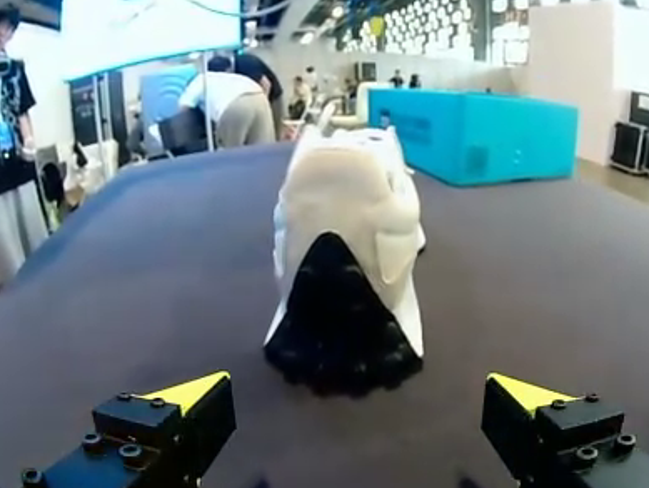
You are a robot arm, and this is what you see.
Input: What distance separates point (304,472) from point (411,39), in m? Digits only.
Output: 7.56
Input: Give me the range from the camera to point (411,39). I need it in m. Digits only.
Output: 6.13
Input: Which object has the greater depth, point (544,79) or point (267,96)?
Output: point (544,79)
